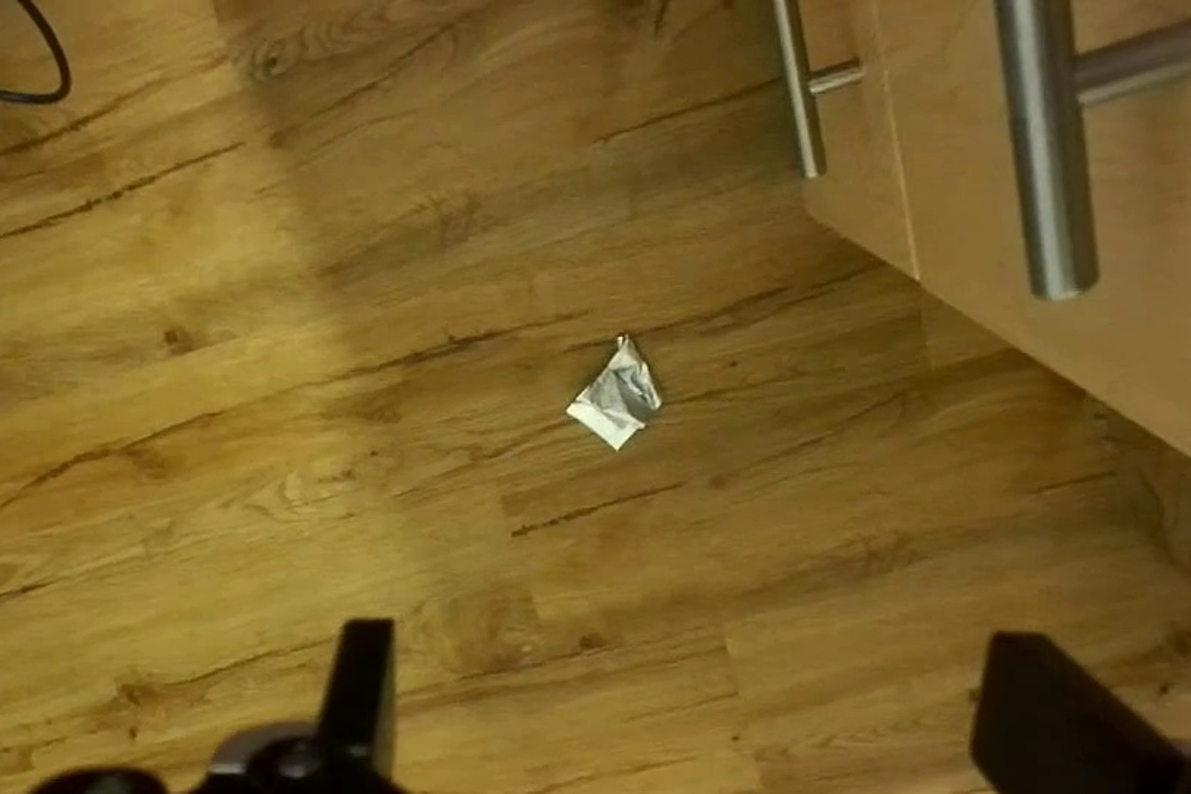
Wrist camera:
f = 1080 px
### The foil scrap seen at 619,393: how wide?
6.4 centimetres

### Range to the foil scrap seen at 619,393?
Close to 96.9 centimetres.

